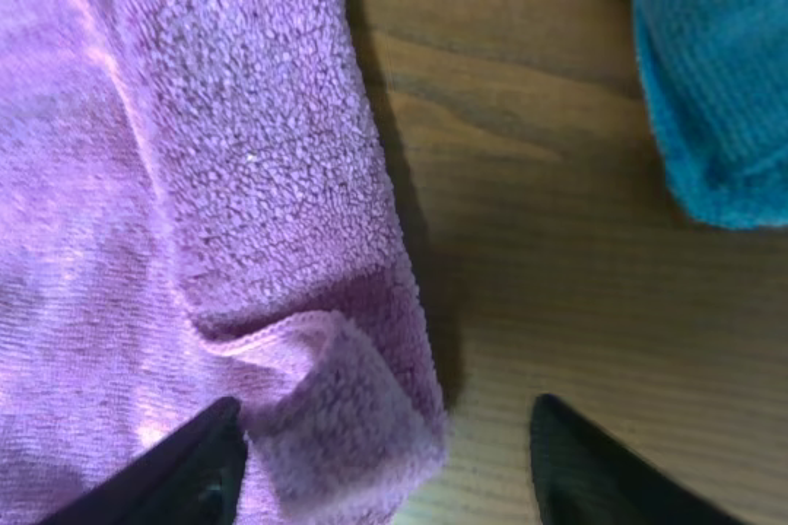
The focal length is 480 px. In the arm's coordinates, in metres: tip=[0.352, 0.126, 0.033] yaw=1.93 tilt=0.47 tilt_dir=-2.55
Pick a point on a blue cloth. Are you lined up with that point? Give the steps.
Blue cloth: pixel (743, 59)
Spot straight below the gripper: (389, 408)
Offset right in the picture ~ 0.077 m
Offset up in the picture ~ 0.079 m
Picture right, in the arm's axes = (cos(yaw), sin(yaw)) = (cos(1.93), sin(1.93)) = (-0.352, 0.936)
Picture up, in the arm's axes = (-sin(yaw), cos(yaw)) = (-0.936, -0.352)
Move = offset right * picture right + offset up * picture up = 0.077 * (-0.352, 0.936) + 0.079 * (-0.936, -0.352) = (-0.101, 0.044) m
Goal = tip + move = (0.352, 0.126) + (-0.101, 0.044) = (0.251, 0.170) m
Distance to move = sqrt((-0.101)**2 + 0.044**2) = 0.110 m
Lined up (within 0.02 m)? 0.110 >= 0.02, so no
